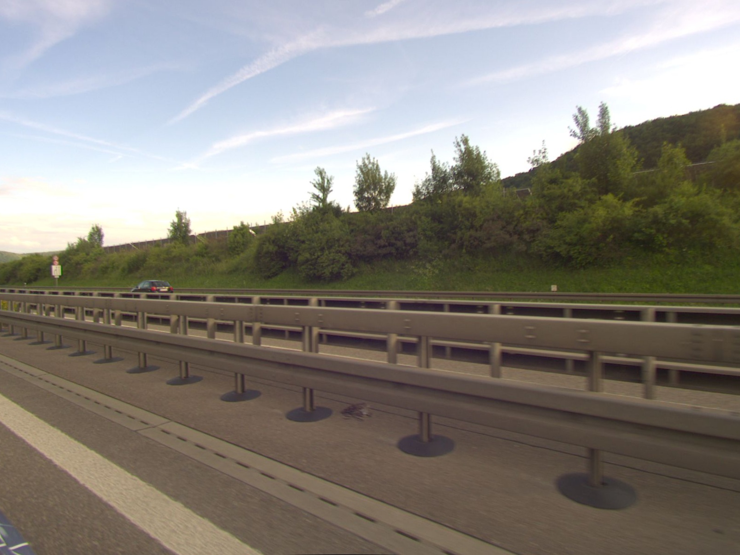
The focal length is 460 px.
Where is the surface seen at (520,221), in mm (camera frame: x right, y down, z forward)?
(9075, -3300, 28485)

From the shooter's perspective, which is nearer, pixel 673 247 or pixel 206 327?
pixel 206 327

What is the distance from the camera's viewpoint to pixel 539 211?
26590 millimetres

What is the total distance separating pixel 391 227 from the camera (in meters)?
33.4

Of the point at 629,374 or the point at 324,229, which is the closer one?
the point at 629,374

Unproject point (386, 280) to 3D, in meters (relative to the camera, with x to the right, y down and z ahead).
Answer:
(1.09, 0.24, 32.11)

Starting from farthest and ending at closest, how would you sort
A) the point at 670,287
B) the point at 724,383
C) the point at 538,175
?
the point at 538,175 → the point at 670,287 → the point at 724,383

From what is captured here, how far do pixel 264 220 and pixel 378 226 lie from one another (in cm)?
2129

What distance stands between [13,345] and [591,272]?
2434 centimetres

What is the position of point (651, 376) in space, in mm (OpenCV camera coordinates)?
(2409, 824, 4087)

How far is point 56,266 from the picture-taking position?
2894 inches

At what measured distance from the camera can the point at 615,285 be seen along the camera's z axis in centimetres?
2308

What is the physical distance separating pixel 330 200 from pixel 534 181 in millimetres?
20062

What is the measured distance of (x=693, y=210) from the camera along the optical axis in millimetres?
22184

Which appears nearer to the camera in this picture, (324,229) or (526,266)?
(526,266)

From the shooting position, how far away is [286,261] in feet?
136

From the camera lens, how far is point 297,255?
127 ft

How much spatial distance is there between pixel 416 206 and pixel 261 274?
16265 millimetres

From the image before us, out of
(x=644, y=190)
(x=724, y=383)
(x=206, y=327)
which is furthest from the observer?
(x=644, y=190)

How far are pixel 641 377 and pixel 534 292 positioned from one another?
1874 cm

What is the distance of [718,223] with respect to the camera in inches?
909

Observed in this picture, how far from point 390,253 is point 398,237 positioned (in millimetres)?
2618

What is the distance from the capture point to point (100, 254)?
77.2 meters
